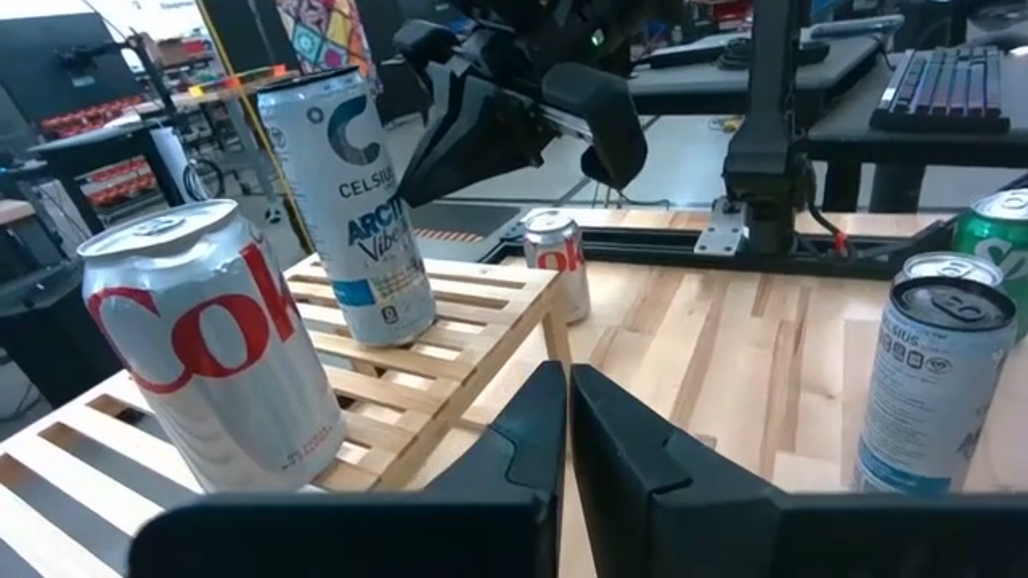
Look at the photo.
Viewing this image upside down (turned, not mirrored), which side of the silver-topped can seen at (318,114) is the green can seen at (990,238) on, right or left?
Left.
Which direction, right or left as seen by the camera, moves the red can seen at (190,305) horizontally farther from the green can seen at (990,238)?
Left.
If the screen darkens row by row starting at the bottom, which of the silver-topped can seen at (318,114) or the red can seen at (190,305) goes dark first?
The red can.
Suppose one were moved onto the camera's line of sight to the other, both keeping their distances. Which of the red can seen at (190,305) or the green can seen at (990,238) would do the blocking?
The red can.
